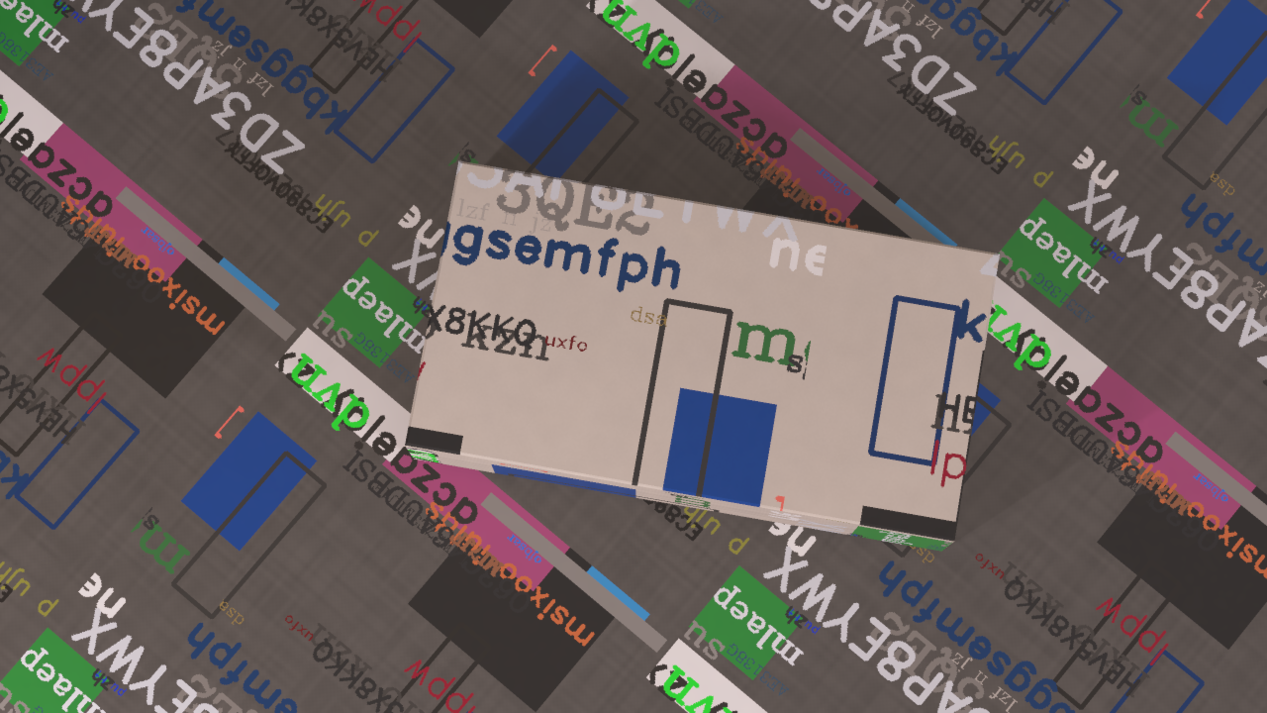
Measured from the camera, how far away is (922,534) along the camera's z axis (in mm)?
837

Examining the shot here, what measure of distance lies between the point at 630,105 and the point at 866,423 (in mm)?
138

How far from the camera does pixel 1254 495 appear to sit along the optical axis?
87.6cm

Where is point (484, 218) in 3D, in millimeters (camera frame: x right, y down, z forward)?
(-47, -43, 852)

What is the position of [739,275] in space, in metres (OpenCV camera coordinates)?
(0.033, -0.025, 0.849)

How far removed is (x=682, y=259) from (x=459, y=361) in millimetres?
76

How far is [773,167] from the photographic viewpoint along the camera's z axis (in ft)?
2.929

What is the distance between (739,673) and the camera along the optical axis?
86.7 centimetres

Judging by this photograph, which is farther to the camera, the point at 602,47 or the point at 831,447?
the point at 602,47

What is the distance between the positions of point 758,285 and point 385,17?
6.29 inches

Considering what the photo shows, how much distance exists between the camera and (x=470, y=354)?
84.5 centimetres

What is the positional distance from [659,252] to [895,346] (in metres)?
0.079

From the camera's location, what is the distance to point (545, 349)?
846mm

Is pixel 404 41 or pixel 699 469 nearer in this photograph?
pixel 699 469

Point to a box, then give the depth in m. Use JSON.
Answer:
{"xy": [703, 356], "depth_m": 0.845}

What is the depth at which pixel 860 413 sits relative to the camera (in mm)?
843

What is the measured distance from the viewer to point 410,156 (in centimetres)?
89.3
